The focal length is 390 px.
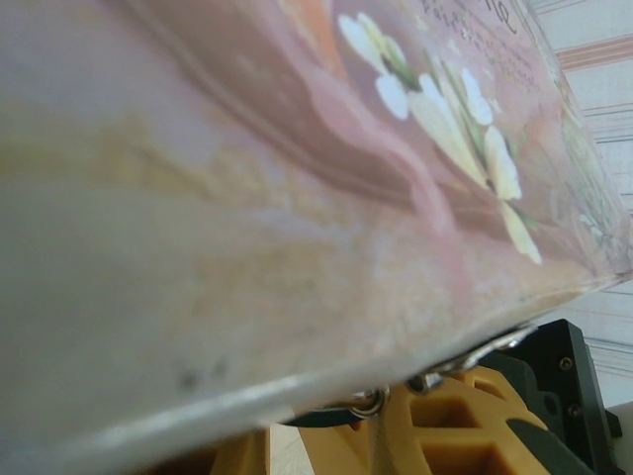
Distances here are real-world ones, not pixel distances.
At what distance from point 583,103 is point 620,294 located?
0.277 m

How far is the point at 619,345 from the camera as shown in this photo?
1.830ft

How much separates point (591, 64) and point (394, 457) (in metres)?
0.664

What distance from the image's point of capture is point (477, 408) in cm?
6.5

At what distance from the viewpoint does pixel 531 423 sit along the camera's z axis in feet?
0.206

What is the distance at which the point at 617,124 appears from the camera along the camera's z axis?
20.62 inches

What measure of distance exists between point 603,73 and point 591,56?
0.029 m

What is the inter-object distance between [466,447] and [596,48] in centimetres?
66.5

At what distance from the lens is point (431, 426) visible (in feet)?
0.211

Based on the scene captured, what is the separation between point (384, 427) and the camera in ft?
0.205

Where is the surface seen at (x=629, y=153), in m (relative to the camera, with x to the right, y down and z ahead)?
(0.430, -0.113, 0.520)

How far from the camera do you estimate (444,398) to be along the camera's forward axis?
0.069m

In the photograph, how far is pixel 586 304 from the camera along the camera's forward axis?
1.896ft

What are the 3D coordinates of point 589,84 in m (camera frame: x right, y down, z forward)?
(0.388, -0.214, 0.536)
